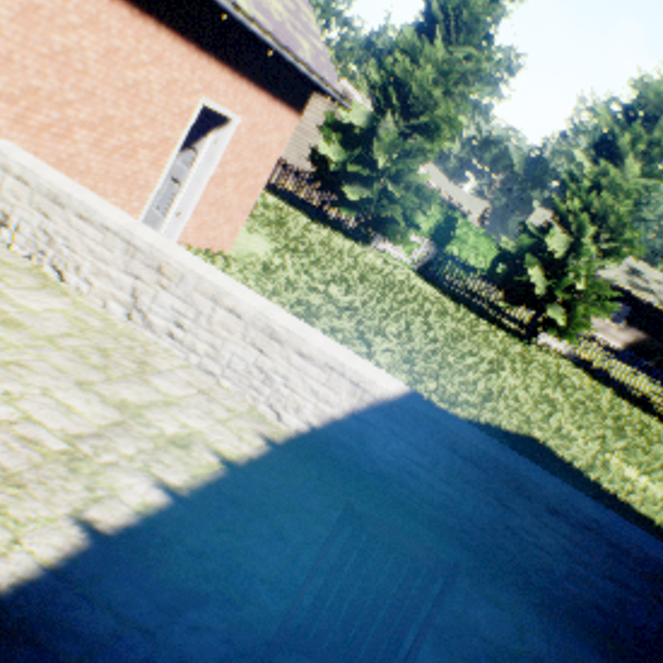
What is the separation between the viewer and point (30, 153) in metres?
8.20

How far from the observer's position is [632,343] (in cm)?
4782

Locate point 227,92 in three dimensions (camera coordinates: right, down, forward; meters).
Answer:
(-1.41, -3.37, 10.80)

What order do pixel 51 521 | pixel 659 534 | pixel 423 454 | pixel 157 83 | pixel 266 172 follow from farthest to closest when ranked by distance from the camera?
pixel 266 172 → pixel 659 534 → pixel 157 83 → pixel 423 454 → pixel 51 521

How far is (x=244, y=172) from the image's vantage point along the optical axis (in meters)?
12.6

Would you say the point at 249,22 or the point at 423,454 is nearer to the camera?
the point at 423,454

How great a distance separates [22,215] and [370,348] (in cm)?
566

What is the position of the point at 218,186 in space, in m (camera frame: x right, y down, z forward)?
(-1.71, -2.28, 12.10)

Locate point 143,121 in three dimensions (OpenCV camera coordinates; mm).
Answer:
(-2250, -2586, 9528)

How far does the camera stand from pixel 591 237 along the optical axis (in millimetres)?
25526

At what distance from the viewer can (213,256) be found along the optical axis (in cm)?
1226

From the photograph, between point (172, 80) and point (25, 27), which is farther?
point (172, 80)

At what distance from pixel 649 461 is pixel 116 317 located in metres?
11.9

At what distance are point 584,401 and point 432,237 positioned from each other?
41.4 ft

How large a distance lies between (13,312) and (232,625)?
3.42 m

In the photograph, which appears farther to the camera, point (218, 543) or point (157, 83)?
point (157, 83)

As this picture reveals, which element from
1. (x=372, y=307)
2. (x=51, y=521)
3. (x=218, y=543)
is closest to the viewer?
(x=51, y=521)

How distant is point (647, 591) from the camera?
609cm

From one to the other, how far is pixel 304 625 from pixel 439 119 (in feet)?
82.2

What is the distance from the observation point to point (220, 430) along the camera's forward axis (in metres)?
6.15

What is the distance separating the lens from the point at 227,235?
43.9 feet

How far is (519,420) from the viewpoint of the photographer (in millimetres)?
12534

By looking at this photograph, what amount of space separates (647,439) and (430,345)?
24.3 ft
